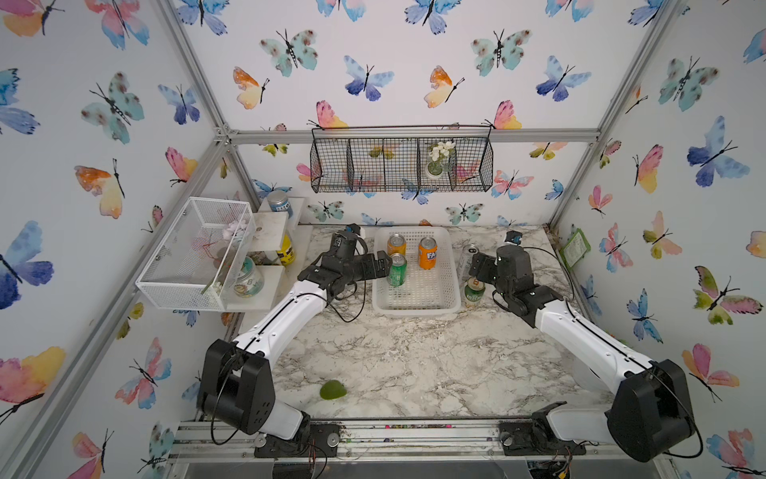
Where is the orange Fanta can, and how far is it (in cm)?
(427, 246), 101.6 cm
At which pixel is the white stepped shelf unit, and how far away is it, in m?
(293, 225), 1.021 m
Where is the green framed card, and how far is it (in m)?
(578, 245), 1.103 m
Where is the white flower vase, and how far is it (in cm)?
(441, 154), 90.9 cm
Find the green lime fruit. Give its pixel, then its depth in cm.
(335, 387), 82.1 cm
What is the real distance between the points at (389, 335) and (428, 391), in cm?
20.0
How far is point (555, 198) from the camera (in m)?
1.17
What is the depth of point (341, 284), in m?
0.63
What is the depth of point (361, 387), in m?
0.84
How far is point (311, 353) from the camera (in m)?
0.90
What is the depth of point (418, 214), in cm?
121.3
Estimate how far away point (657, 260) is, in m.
0.77
